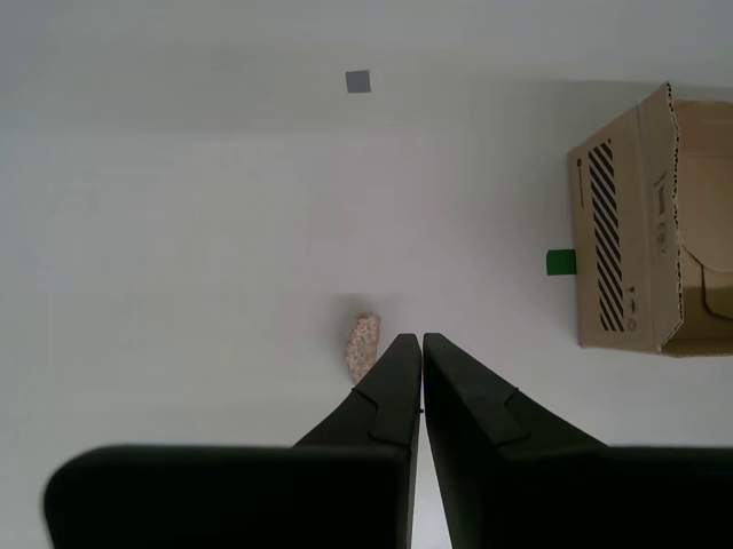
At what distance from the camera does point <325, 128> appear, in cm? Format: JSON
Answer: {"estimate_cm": 43.7}
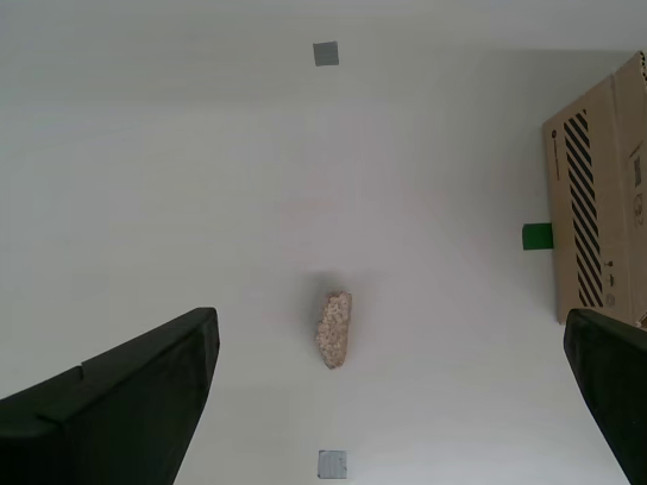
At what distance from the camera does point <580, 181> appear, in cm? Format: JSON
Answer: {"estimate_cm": 38.3}
